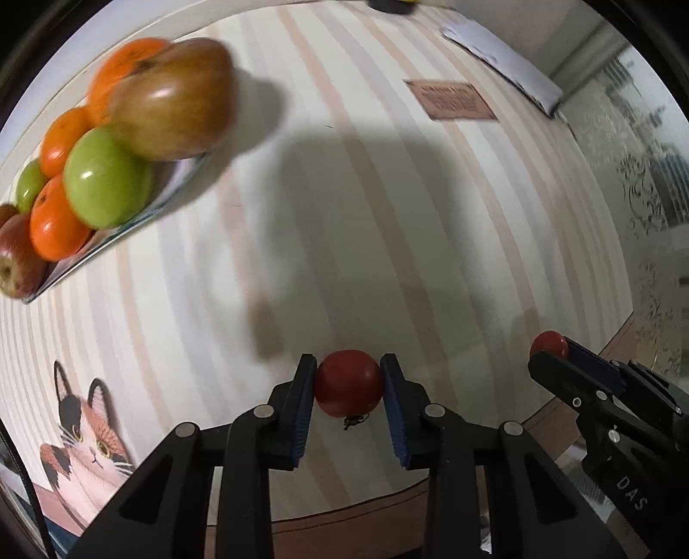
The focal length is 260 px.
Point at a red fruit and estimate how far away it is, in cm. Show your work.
Pixel: (349, 381)
Opposite edges: (320, 362), (376, 407)
Apparent span = √((376 - 320)² + (407 - 362)²) = 72 px
Real span ≈ 3.1 cm
Depth = focal length · real span / apparent span = 260 · 3.1 / 72 = 11.2 cm
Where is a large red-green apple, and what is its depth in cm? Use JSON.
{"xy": [172, 98], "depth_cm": 6.0}
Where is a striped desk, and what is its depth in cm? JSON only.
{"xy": [387, 192], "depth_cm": 14.5}
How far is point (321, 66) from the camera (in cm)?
15.1
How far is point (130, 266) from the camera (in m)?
0.127
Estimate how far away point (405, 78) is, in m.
0.156
